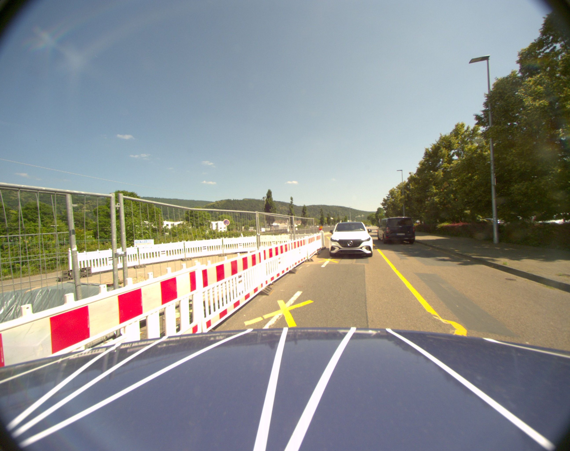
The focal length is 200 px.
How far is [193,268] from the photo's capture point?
928 cm

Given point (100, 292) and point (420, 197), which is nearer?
point (100, 292)

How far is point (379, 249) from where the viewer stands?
12693 mm

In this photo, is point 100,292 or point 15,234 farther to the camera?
point 15,234

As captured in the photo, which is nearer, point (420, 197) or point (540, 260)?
point (540, 260)

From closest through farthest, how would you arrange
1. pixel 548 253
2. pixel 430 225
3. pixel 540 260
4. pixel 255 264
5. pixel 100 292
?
pixel 100 292
pixel 255 264
pixel 540 260
pixel 548 253
pixel 430 225

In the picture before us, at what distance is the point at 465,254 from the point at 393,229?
453cm

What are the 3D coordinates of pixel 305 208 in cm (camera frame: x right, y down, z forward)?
(349, -349, 3694)

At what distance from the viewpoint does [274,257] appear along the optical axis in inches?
227

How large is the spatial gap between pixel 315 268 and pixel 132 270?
9.28 m

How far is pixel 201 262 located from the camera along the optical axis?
11192 mm

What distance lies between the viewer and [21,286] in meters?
7.44

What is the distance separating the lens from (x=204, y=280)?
2.87 metres

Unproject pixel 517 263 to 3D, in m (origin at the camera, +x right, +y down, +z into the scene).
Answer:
(8.15, 1.25, 7.05)

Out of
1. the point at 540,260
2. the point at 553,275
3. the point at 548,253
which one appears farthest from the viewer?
the point at 548,253

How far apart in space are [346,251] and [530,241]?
8.25 meters

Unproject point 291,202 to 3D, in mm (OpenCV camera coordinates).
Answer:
(874, -3771, 30495)

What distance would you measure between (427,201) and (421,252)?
14301mm

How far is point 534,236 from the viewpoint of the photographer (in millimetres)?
8737

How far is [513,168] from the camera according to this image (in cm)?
871

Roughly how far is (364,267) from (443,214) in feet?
59.5

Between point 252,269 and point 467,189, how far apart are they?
15.4 m

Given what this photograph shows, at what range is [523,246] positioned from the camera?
30.7 ft
